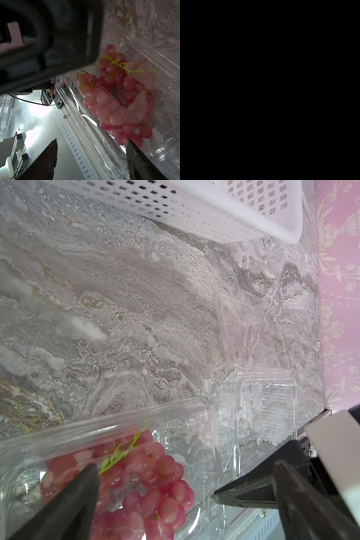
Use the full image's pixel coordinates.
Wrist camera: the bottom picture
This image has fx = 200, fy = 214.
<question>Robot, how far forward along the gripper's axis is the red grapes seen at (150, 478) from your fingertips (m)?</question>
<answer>0.056</answer>
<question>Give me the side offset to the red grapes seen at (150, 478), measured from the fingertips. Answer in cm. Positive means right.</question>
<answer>-3.3</answer>
